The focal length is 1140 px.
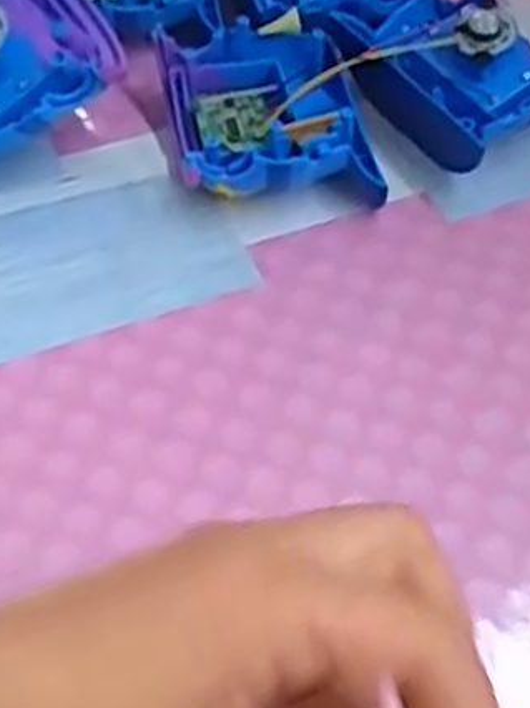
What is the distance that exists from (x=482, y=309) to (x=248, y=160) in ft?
0.347

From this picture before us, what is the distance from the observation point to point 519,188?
47.4cm

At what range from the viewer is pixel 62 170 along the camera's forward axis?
470 mm

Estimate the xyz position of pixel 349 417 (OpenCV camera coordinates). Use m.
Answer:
(0.030, 0.023, 0.403)

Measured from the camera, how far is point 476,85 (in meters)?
0.466

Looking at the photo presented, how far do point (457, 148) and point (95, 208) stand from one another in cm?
14.7

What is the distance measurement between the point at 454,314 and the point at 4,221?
0.583 feet

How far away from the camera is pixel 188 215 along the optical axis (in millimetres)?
457

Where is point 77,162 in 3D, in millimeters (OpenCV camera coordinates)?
(-76, -79, 476)

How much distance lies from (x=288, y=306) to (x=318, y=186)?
5.6 cm

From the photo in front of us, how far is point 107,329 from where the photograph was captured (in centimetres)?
42.6

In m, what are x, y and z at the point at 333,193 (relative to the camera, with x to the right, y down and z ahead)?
(0.028, -0.065, 0.459)

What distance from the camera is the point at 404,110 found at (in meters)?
0.461

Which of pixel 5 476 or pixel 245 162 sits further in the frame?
pixel 245 162

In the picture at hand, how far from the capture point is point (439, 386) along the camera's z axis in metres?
0.412

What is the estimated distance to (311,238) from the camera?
0.457 meters

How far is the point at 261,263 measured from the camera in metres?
0.449

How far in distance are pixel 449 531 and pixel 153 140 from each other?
0.693 feet

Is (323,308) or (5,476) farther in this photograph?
(323,308)

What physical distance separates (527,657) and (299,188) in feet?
0.676
